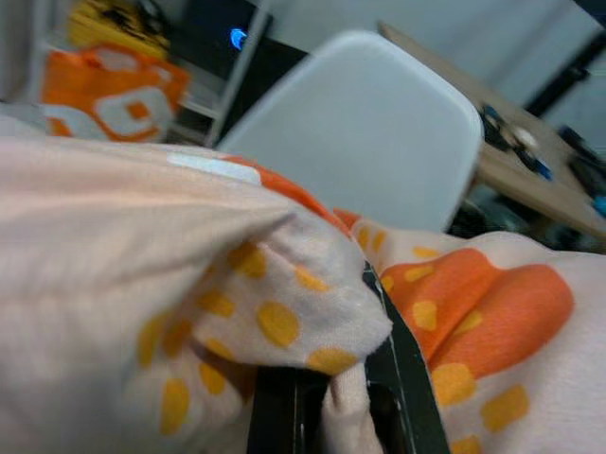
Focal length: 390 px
Q: If I'm looking through this camera, how far away is the surface at 53,285? Use a full sentence.
A: In camera coordinates, the surface at 53,285 has a depth of 6.1 centimetres.
Q: Distance between the surface at 449,391 and the surface at 541,296 please
Use a full sentence.
A: From the surface at 449,391 to the surface at 541,296 it is 3.1 centimetres.
Q: Based on this photo, what's the distance between the surface at 53,285 and the surface at 342,37? Use a full sentence.
A: The estimated distance from the surface at 342,37 to the surface at 53,285 is 57.2 centimetres.
